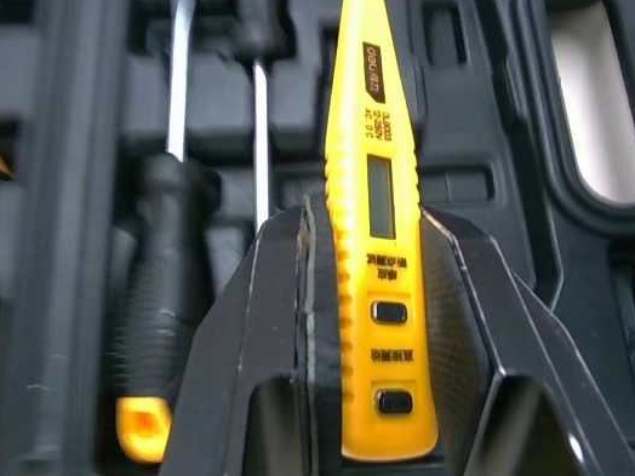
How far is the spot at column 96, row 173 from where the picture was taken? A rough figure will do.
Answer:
13 centimeters
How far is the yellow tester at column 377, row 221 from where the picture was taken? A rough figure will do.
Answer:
8 centimeters
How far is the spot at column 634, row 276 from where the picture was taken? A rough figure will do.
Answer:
14 centimeters
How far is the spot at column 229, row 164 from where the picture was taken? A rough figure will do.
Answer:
14 centimeters
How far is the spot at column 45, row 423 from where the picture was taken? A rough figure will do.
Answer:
12 centimeters
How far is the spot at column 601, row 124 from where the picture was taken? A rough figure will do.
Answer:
15 centimeters
